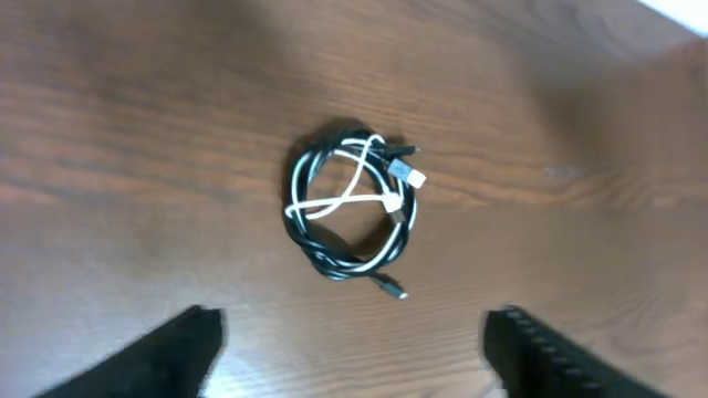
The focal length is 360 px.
Pixel <297, 122> sits 294 mm from the camera.
In this photo, of pixel <299, 18> and pixel <457, 289>, the one closer to the camera is pixel <299, 18>.
From the lens, pixel <251, 314> is about 268 mm away.
The 3D distance between pixel <297, 122> and pixel <457, 289> comes to 229 mm.
The image puts pixel <217, 100> at a depth of 265 mm.
Pixel <142, 217> sits 238 mm from the camera.
